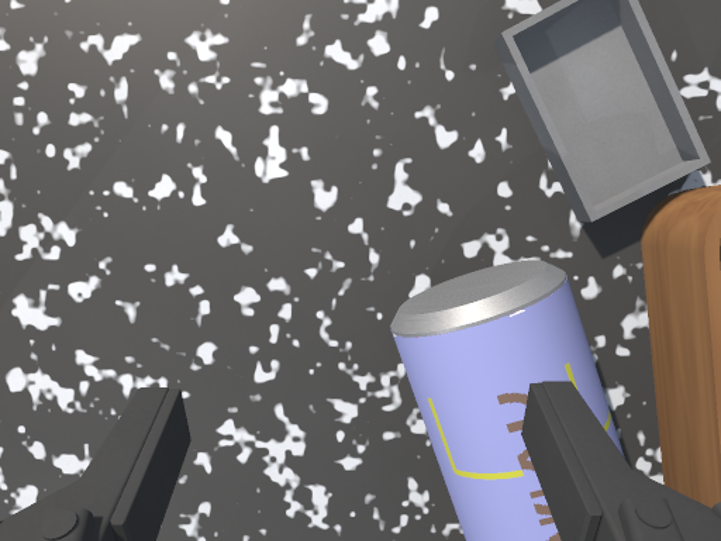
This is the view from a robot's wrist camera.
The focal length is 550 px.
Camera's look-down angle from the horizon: 83 deg
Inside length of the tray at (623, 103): 6.0 cm
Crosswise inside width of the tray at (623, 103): 3.5 cm
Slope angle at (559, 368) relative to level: 28 deg
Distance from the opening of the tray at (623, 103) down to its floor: 1.0 cm
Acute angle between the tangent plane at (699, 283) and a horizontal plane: 90 deg
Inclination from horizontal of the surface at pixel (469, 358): 18 deg
